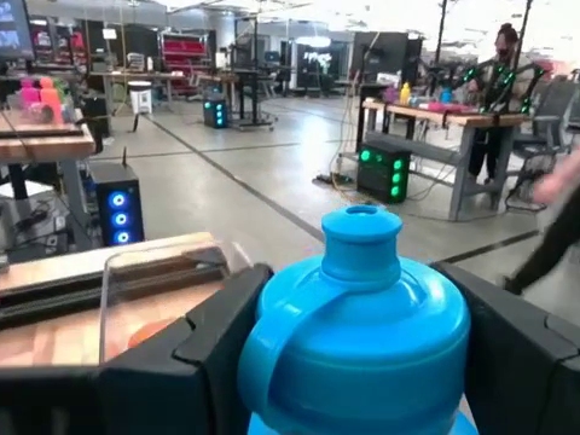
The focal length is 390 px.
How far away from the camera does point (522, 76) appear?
3.21m

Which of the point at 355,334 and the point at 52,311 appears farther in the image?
the point at 52,311

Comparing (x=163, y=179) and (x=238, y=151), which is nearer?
(x=163, y=179)

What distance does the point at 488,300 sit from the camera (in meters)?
0.08

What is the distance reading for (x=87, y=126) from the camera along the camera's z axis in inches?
73.16

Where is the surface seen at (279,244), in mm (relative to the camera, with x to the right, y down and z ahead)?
(-63, 181, 2643)

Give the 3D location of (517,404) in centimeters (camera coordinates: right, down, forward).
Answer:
(4.1, 3.3, 6.7)

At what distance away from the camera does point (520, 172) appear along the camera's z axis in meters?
3.47

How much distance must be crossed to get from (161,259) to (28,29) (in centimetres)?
274.4

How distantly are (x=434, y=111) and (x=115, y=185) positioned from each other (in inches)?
91.19

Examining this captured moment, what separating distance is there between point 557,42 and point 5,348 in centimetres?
531.5

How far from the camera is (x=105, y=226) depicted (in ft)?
7.71

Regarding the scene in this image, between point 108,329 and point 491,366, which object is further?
point 108,329

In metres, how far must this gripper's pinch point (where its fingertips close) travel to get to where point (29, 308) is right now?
0.55

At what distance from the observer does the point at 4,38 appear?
263.1cm

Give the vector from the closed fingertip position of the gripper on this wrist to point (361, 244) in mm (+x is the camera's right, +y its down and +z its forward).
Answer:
(-4, -12, -28)

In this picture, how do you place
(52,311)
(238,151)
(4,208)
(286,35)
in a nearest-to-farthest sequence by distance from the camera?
(52,311), (4,208), (238,151), (286,35)

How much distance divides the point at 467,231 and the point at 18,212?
3.04 metres

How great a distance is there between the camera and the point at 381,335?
0.239 feet

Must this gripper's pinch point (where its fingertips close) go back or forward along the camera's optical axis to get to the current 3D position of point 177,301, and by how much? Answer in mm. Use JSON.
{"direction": "forward", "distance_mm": 463}

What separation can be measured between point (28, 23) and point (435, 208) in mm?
3241

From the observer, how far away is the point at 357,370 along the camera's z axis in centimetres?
6.9

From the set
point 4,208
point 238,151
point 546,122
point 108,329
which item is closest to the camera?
point 108,329

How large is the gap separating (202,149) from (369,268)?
5.04 metres

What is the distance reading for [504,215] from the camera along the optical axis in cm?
324.6

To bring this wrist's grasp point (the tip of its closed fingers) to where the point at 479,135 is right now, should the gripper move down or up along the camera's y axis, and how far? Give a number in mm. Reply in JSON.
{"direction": "up", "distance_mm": 684}

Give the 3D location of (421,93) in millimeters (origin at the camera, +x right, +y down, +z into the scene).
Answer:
(1244, -1174, 3614)
